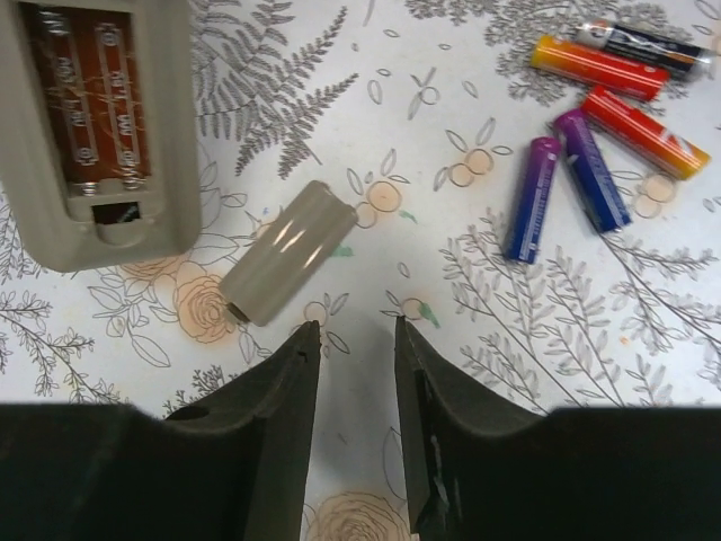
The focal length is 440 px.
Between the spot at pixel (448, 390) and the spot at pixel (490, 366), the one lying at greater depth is the spot at pixel (490, 366).
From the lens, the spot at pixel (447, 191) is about 16 centimeters away.
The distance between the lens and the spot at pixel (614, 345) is 15 centimeters.
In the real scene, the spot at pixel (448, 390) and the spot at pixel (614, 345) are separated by 9 centimeters, point to point.
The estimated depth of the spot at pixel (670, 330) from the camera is 15 centimeters.
